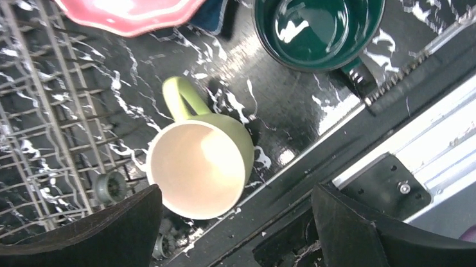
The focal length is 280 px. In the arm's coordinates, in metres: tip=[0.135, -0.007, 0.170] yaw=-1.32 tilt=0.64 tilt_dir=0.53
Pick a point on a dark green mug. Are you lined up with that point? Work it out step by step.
Dark green mug: at (315, 31)
Where the gripper would land if it went straight down: (246, 155)
Gap right in the image ≈ 0.051 m
Gap up in the image ≈ 0.101 m
Image right, in the arm's axes = (cos(yaw), sin(yaw)) = (cos(-1.32), sin(-1.32)) = (0.248, -0.969)
Image up, in the arm's axes = (-sin(yaw), cos(yaw)) = (0.969, 0.248)
Move = gap right * image right + gap up * image up = 0.051 * (0.248, -0.969) + 0.101 * (0.969, 0.248) = (0.111, -0.024) m
Target = tip + move = (0.135, -0.007) + (0.111, -0.024) = (0.246, -0.031) m
Length of the move = sqrt(0.111^2 + (-0.024)^2) = 0.114 m
Lined up (within 0.02 m)? 0.114 >= 0.02, so no
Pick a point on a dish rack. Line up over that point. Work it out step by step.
Dish rack: at (49, 172)
Where the gripper would land if it went straight down: (246, 155)
Gap right in the image ≈ -0.278 m
Gap up in the image ≈ -0.061 m
Image right, in the arm's axes = (cos(yaw), sin(yaw)) = (cos(-1.32), sin(-1.32)) = (0.248, -0.969)
Image up, in the arm's axes = (-sin(yaw), cos(yaw)) = (0.969, 0.248)
Move = gap right * image right + gap up * image up = -0.278 * (0.248, -0.969) + (-0.061) * (0.969, 0.248) = (-0.128, 0.254) m
Target = tip + move = (0.135, -0.007) + (-0.128, 0.254) = (0.007, 0.247) m
Length of the move = sqrt((-0.128)^2 + 0.254^2) = 0.284 m
Lined up before moving (within 0.02 m)? 0.284 >= 0.02, so no
